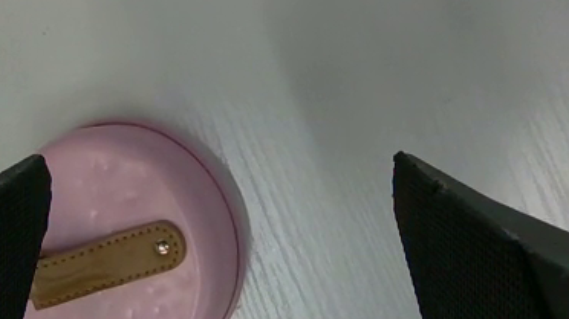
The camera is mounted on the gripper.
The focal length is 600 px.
### How far does the tan-brown handle @ (x=147, y=251) sit to either side of the jaws?
Probably 28 millimetres to the left.

### Question for the scene: gripper goes 46 millimetres ahead in its facing direction — is the tan-brown handle @ (x=147, y=251) still beyond it? Answer yes or no.
no

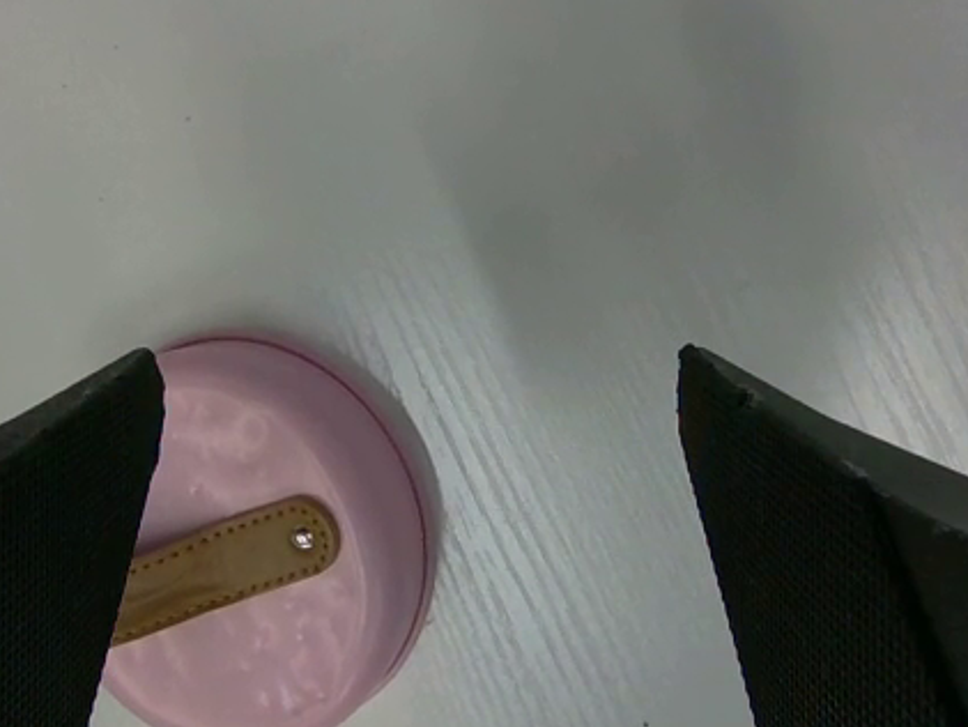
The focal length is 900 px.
### How far does the tan-brown handle @ (x=279, y=544) sit to either side of the jaws?
Probably 33 millimetres to the left.

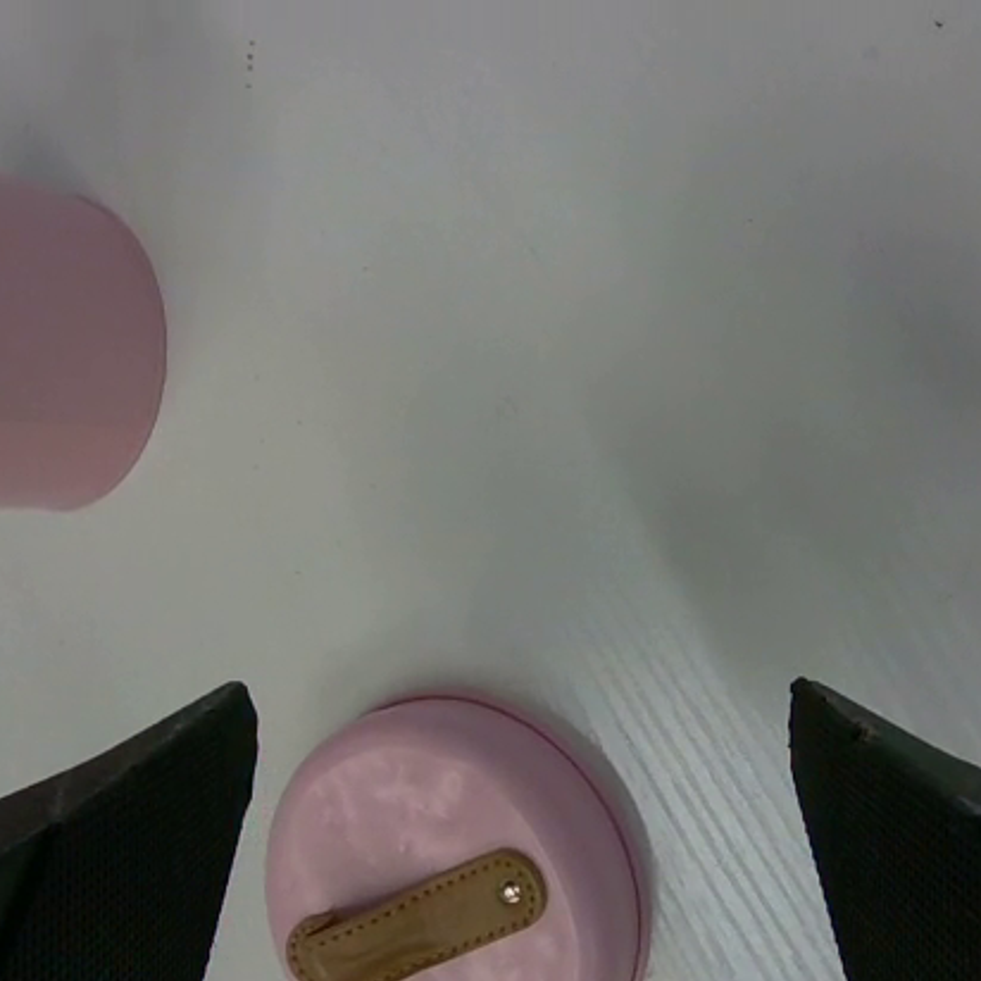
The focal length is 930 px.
### How far does the tan-brown handle @ (x=489, y=898) sit to either side of the jaws?
Probably 8 millimetres to the left.

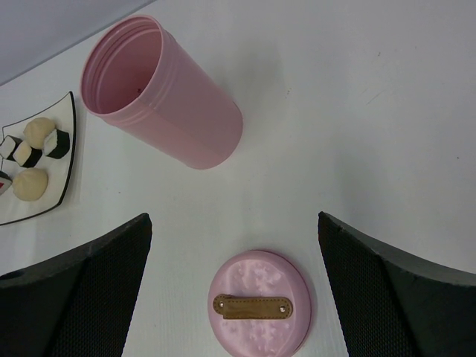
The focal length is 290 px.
### How far does the round pink lid @ (x=255, y=273) sit to either side of the jaws?
Probably 21 millimetres to the right.

